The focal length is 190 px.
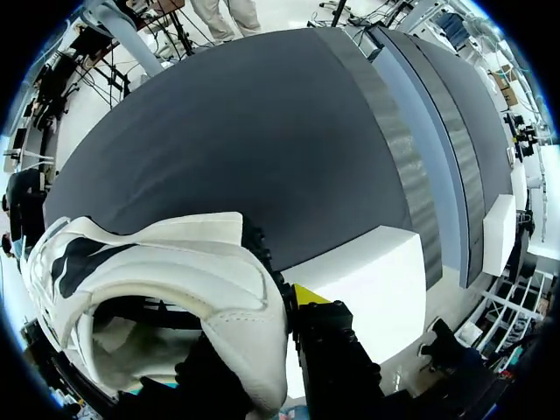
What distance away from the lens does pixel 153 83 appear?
1.181 ft

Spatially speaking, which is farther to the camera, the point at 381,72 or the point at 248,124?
the point at 381,72

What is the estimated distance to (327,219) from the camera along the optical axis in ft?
1.334

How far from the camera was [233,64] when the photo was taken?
37.5 cm

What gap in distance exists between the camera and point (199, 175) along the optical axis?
387mm

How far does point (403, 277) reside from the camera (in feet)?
0.904

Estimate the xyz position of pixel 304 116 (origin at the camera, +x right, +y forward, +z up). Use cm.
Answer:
(6.1, 39.4, 23.2)

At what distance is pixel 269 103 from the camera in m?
0.388

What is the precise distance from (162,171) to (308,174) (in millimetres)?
352

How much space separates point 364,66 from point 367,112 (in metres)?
0.193

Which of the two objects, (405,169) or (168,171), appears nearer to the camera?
(168,171)

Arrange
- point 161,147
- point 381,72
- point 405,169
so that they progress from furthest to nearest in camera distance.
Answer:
point 381,72
point 405,169
point 161,147

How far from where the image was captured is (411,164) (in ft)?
1.363

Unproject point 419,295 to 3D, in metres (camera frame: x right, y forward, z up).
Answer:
(0.305, 0.284, -0.175)

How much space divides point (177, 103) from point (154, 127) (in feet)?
0.287

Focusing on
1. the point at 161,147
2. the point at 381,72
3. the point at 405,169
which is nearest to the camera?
the point at 161,147

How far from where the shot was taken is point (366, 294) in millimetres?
273

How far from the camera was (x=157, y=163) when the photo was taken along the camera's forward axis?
378 millimetres

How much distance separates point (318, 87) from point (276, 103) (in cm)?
12.5

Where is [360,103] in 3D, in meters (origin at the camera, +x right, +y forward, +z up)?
(0.220, 0.398, 0.298)

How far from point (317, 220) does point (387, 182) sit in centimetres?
21.5

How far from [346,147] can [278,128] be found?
0.166 metres

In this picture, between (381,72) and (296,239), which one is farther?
(381,72)
